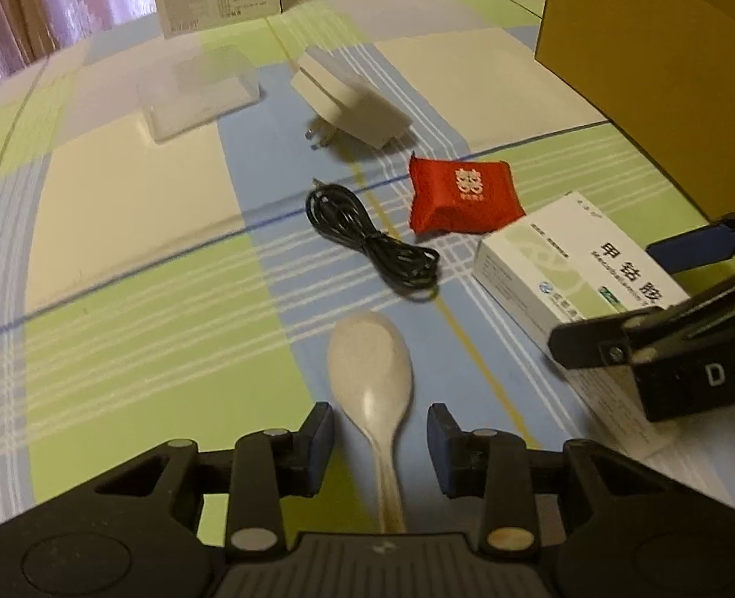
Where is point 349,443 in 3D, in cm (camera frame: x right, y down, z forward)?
(-0.7, 5.4, 15.9)

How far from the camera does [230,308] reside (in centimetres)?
19.8

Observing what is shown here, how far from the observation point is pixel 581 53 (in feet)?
0.904

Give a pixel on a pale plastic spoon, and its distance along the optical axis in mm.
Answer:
(370, 368), 165 mm

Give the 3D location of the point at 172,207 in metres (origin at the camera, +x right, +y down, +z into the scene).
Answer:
(-0.114, -0.053, 0.234)

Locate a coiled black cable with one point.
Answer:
[370, 243]

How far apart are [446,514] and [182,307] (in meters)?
0.150

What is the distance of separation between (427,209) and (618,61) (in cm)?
20.2

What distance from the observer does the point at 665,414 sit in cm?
8.8

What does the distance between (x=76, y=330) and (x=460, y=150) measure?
243 mm

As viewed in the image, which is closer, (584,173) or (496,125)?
(584,173)

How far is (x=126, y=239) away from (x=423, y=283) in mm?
168

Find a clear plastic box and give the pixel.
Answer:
[197, 92]

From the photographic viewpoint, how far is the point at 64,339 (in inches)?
7.39

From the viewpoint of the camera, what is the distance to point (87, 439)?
0.526ft

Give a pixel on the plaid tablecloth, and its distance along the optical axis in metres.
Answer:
[116, 310], 0.197 metres

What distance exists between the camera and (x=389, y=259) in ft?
0.651

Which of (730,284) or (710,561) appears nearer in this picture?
(710,561)

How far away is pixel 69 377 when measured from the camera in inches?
6.96

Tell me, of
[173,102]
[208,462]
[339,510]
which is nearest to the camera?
[208,462]

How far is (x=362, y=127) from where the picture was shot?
226 millimetres

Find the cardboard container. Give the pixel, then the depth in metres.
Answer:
[702,92], 0.188 metres

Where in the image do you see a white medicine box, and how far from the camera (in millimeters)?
(574,281), 173 millimeters
